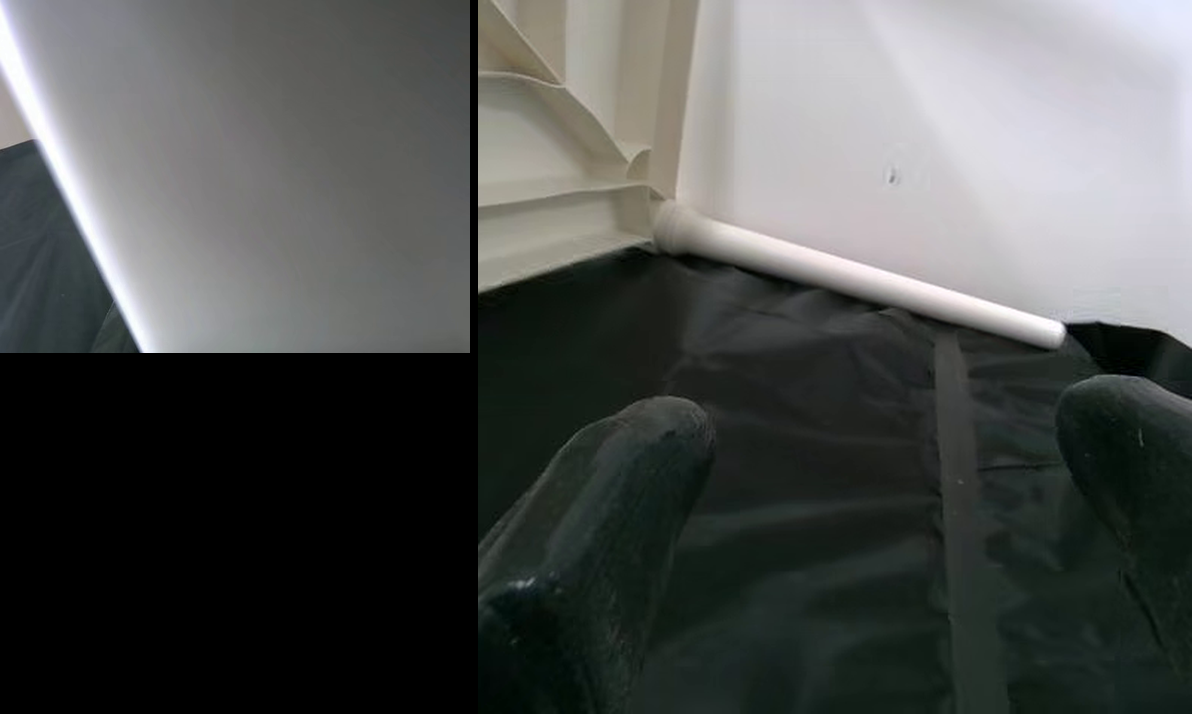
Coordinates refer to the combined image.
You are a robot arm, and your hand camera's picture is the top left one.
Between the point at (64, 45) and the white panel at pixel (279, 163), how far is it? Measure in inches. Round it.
2 in
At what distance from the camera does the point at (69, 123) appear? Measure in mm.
68 mm
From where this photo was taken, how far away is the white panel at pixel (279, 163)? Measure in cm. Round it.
4 cm
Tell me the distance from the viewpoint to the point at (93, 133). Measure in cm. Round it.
7 cm
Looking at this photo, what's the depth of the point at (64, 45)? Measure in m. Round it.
0.06 m
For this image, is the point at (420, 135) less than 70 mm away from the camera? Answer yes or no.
Yes
